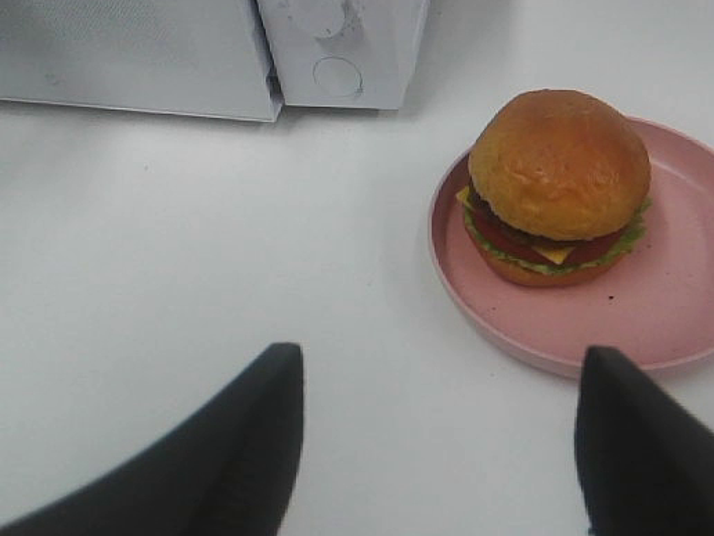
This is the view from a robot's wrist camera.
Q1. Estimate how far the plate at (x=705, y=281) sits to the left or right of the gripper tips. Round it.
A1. right: 15 cm

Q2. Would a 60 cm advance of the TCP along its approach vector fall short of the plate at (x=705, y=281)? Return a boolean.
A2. false

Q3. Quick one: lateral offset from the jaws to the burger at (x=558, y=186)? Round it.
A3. right: 6 cm

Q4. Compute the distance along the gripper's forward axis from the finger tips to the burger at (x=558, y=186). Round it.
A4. 24 cm

